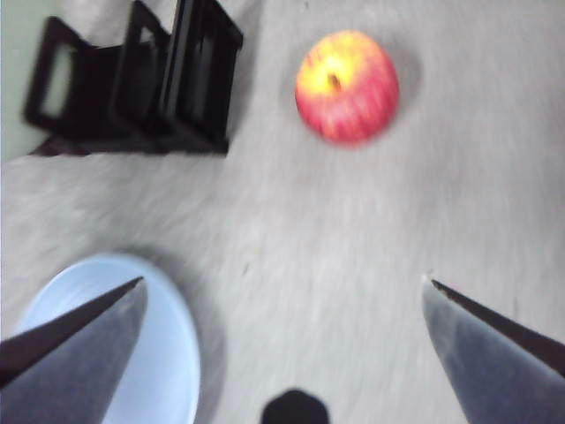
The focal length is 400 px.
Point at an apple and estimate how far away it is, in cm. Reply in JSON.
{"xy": [346, 93], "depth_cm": 26.8}
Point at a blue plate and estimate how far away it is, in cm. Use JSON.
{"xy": [157, 389], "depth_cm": 33.9}
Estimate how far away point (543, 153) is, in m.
0.28
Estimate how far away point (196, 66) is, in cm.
32.2
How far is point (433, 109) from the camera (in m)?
0.31
